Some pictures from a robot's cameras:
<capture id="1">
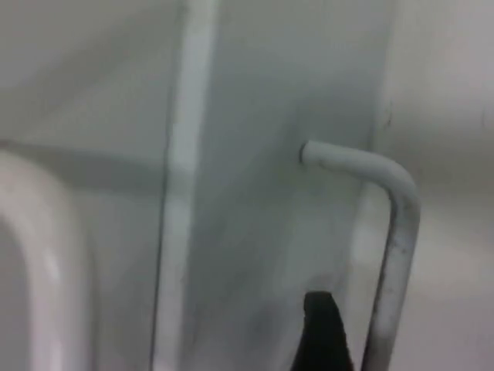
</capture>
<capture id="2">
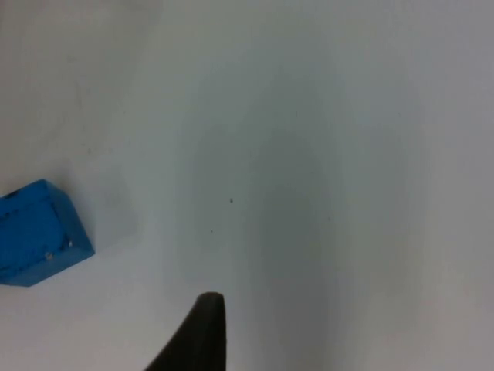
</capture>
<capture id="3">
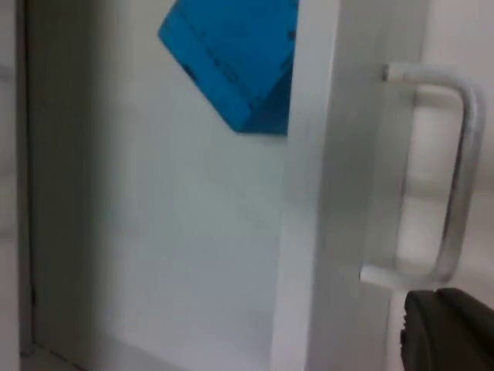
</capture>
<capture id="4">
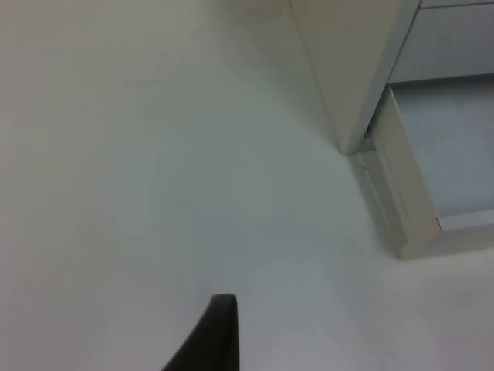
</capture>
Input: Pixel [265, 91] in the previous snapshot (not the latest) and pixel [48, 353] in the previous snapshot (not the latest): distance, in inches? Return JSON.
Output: {"answer_in": 11.7}
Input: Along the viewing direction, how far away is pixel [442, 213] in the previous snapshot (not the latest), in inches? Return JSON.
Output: {"answer_in": 6.9}
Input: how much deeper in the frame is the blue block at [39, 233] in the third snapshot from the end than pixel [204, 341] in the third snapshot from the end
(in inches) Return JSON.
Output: {"answer_in": 7.9}
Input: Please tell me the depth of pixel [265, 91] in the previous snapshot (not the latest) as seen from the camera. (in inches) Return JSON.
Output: {"answer_in": 6.5}
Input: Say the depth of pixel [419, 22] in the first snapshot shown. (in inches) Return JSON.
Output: {"answer_in": 5.8}
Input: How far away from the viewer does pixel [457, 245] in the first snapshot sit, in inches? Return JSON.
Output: {"answer_in": 5.9}
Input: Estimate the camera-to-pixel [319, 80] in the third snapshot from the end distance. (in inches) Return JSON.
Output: {"answer_in": 14.7}
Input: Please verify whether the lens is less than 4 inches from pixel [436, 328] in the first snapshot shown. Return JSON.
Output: {"answer": false}
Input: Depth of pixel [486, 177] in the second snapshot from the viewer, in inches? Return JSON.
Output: {"answer_in": 14.2}
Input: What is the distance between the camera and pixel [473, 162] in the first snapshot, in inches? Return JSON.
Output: {"answer_in": 5.7}
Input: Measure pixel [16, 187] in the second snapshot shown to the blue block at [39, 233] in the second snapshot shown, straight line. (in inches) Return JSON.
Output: {"answer_in": 2.9}
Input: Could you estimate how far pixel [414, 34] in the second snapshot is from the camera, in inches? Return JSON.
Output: {"answer_in": 15.2}
